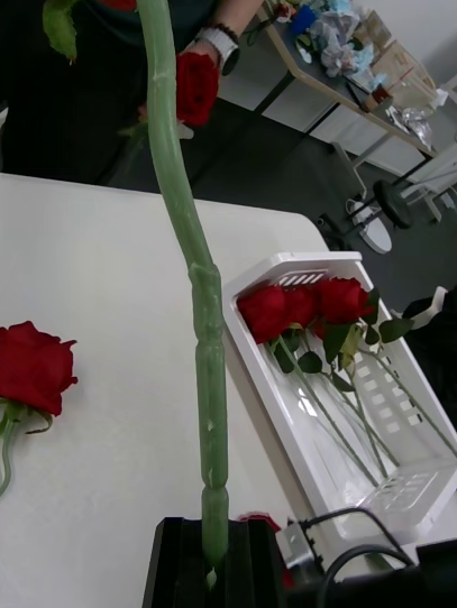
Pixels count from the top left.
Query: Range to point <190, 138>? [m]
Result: 2.354 m.
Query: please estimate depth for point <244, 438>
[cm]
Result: 54.2 cm.
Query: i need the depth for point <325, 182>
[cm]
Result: 334.2 cm.
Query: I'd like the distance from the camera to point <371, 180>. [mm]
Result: 4006 mm.
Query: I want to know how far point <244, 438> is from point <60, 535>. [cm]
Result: 24.8 cm.
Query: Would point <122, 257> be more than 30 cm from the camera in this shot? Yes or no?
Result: Yes.
